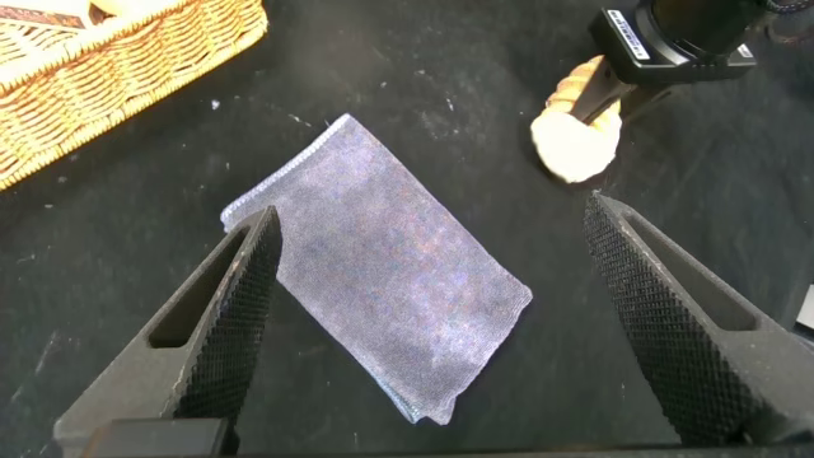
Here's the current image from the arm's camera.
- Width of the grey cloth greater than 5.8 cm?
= Yes.
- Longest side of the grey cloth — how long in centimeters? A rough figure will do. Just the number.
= 18
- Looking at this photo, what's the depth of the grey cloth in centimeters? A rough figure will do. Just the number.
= 26
